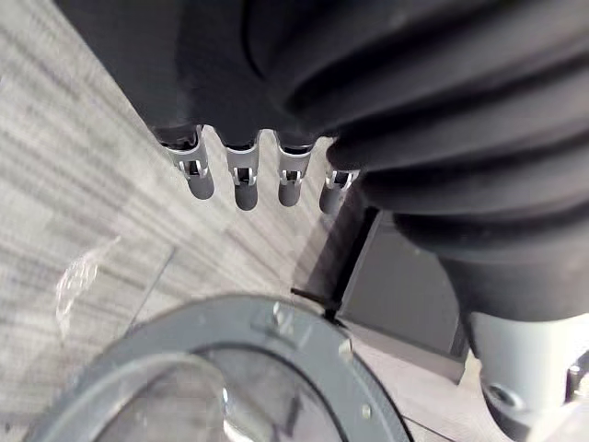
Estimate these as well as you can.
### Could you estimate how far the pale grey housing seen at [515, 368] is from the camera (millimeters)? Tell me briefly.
In camera coordinates, the pale grey housing seen at [515, 368] has a depth of 108 mm.

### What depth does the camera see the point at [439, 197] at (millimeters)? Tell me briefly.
From where the picture was taken, the point at [439, 197] is about 65 mm away.

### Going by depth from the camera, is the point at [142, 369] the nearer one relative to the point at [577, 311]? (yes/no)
No

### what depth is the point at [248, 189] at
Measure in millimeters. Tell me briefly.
The point at [248, 189] is at a depth of 185 mm.

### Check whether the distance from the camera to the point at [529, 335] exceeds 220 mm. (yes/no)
No

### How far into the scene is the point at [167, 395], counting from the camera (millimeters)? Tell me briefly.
The distance between the lens and the point at [167, 395] is 227 mm.

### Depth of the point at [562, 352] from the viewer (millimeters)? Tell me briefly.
The point at [562, 352] has a depth from the camera of 97 mm.

